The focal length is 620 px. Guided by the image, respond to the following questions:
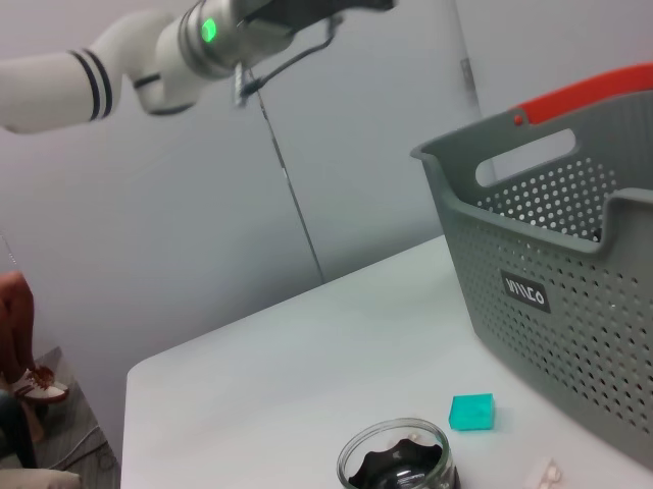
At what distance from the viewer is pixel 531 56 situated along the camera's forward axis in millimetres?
776

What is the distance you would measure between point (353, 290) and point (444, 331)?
20.5 cm

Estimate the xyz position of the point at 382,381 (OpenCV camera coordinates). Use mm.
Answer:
(48, 131, 604)

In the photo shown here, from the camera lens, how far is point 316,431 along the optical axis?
56.2 cm

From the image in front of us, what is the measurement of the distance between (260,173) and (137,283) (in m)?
0.25

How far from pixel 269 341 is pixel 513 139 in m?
0.38

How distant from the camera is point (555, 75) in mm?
747

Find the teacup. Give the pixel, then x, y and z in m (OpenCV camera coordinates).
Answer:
(401,469), at (0.050, 0.162, 0.452)

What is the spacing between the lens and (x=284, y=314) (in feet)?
2.75

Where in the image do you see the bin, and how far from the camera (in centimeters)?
[572,255], 36.7 centimeters

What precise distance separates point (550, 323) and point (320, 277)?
567 mm

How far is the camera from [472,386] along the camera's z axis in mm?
548

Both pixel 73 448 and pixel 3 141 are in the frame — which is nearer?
pixel 3 141

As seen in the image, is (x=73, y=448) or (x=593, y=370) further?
(x=73, y=448)

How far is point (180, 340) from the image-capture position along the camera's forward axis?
3.163ft

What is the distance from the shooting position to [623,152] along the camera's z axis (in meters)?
0.63

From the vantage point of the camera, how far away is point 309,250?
0.96m

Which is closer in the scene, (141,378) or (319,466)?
(319,466)

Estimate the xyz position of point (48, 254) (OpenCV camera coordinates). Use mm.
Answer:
(-407, 10, 893)
